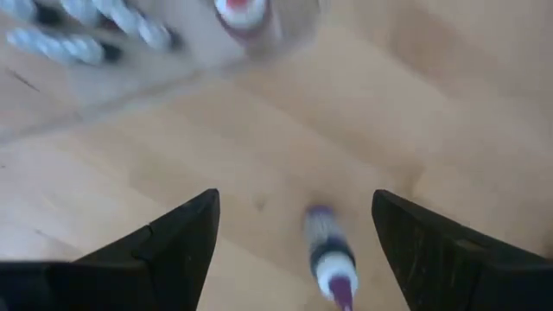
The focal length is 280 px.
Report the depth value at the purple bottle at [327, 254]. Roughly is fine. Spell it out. eight inches
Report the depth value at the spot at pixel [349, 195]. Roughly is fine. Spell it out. eleven inches
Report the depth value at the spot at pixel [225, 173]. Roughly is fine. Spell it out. eleven inches
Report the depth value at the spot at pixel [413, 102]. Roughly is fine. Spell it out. ten inches
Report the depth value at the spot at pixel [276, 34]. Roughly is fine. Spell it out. ten inches
